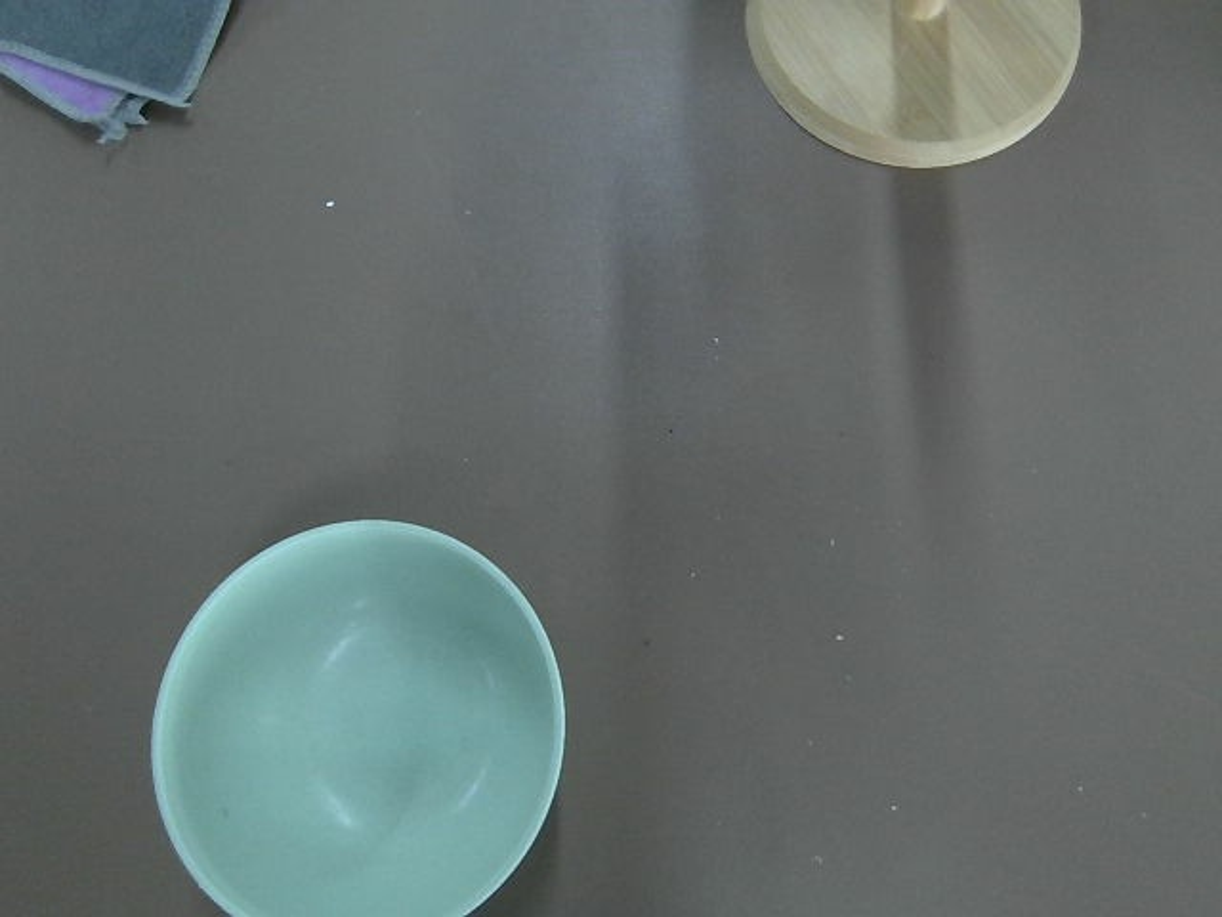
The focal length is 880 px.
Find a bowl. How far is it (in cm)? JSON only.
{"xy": [358, 721], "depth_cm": 33.7}
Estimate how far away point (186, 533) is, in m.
0.361
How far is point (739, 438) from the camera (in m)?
0.364
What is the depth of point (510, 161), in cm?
39.7
